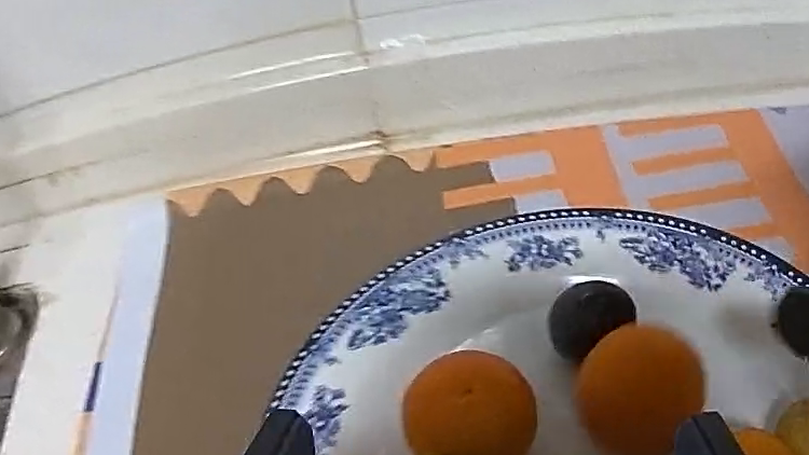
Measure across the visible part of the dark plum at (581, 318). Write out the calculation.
Real size ~ 3.0 cm
Edge pixels: (551, 342), (621, 287)
Size in the image = sqrt((621 - 551)**2 + (342 - 287)**2) = 89 px
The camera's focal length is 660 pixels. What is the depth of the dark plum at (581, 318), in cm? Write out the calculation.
Depth = focal length * real size / size in the image = 660 * 3.0 / 89 = 22.2 cm
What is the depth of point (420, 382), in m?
0.19
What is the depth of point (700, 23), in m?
0.31
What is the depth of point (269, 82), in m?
0.30
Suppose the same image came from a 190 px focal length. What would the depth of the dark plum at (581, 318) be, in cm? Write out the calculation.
Depth = focal length * real size / size in the image = 190 * 3.0 / 89 = 6.4 cm
